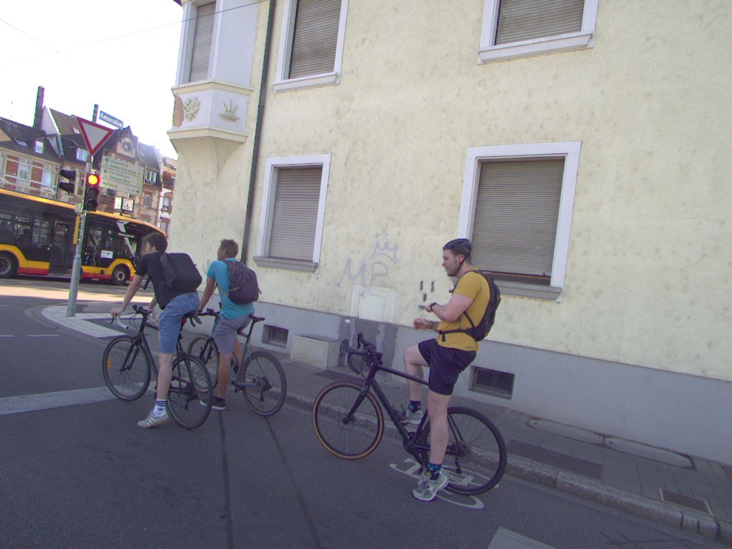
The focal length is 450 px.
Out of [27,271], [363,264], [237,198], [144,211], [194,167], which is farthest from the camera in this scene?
[144,211]

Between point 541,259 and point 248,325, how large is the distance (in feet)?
13.6

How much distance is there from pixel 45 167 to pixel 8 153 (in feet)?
12.7

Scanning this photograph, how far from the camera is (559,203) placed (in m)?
6.46

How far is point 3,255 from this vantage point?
52.7 ft

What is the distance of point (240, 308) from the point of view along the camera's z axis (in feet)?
16.4

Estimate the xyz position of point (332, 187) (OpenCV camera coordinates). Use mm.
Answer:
(-607, -1479, 8044)

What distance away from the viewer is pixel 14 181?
4914 cm

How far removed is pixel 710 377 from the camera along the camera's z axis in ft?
17.7

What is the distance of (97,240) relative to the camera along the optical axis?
19.7m

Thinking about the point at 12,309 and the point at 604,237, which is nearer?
the point at 604,237

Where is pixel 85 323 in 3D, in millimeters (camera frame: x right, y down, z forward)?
(-5908, 988, 9212)

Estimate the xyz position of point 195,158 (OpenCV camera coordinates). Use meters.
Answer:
(-3.73, -2.42, 9.72)

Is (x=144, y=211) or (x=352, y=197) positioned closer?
(x=352, y=197)

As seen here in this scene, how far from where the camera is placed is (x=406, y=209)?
7399 millimetres

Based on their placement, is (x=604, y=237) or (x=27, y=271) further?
(x=27, y=271)

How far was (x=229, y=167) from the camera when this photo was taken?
9353mm

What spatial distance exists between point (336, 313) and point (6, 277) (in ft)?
55.5

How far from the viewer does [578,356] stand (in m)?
6.03

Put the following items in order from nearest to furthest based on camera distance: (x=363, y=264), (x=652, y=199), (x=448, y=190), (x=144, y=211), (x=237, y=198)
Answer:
(x=652, y=199), (x=448, y=190), (x=363, y=264), (x=237, y=198), (x=144, y=211)

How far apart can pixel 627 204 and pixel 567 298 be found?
1.35m

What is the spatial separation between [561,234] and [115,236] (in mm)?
20366

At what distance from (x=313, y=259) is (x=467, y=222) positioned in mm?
2970
